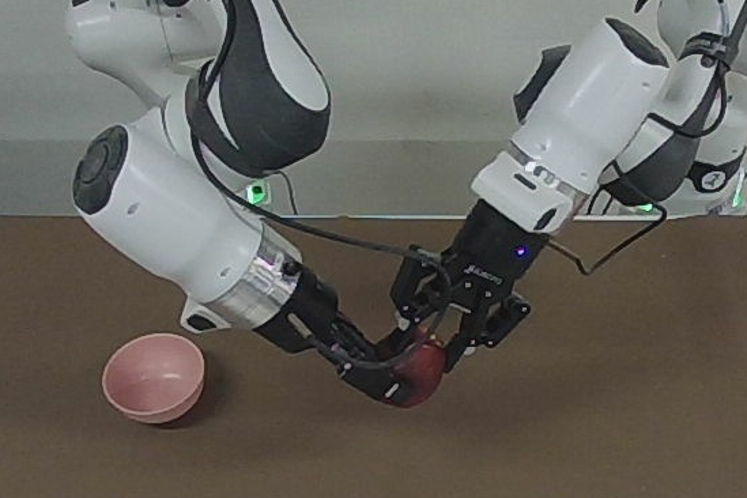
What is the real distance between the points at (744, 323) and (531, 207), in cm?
57.1
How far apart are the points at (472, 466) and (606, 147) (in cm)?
43.3
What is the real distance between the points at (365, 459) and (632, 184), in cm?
44.3
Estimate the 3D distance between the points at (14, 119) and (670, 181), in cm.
160.8
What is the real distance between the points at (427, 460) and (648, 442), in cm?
27.0
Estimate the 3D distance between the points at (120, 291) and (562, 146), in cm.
70.9
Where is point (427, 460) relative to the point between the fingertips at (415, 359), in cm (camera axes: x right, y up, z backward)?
1.1, -11.8, -17.8
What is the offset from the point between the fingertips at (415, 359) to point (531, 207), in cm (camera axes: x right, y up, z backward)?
9.6, 12.1, 15.0
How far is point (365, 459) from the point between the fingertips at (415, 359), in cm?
22.1
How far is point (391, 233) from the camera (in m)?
1.23
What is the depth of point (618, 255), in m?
1.21
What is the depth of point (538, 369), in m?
1.08
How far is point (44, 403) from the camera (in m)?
1.04
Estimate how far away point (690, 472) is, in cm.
99.6
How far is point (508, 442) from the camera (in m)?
1.02
